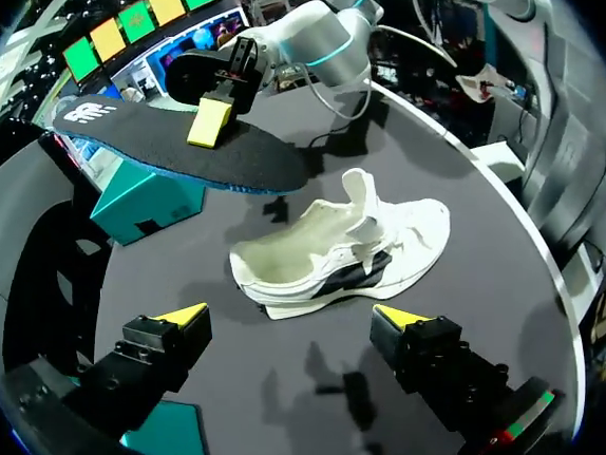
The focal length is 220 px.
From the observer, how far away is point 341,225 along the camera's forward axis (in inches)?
9.99

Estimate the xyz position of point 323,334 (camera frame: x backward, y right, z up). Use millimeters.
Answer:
(-267, 27, -139)

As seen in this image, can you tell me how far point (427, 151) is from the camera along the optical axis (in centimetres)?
42.4

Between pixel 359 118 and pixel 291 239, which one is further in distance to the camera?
pixel 359 118

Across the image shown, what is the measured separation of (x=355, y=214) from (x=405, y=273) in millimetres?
97

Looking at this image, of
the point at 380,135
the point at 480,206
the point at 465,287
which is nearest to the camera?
the point at 465,287

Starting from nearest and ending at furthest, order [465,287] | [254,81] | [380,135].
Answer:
[254,81]
[465,287]
[380,135]

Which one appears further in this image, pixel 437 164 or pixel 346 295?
pixel 437 164

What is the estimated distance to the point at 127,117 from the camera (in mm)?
124

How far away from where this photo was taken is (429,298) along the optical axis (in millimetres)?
256

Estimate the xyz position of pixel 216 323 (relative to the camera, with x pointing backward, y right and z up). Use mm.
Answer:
(-307, -133, -149)

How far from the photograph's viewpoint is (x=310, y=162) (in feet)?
1.582

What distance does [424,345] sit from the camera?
0.204 feet

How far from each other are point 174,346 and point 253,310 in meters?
0.260

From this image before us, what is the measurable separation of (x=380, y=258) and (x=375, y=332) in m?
0.146

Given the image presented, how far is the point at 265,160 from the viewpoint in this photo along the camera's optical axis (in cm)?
16.3

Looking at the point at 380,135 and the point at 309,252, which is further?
the point at 380,135

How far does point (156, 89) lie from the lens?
446.3cm

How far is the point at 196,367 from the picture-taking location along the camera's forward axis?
0.872ft

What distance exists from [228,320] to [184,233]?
239mm

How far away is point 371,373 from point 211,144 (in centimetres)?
29.1

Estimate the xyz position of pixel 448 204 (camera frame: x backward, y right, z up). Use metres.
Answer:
(-0.333, 0.256, 0.041)

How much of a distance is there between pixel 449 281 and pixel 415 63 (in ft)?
8.827
